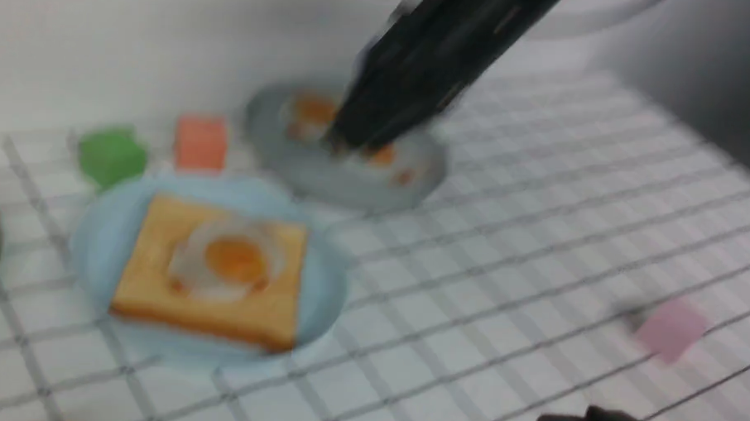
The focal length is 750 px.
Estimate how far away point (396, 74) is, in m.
0.445
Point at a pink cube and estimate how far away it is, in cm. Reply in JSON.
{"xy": [675, 325], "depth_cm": 55.7}
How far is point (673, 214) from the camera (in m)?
0.760
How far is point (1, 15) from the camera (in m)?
0.514
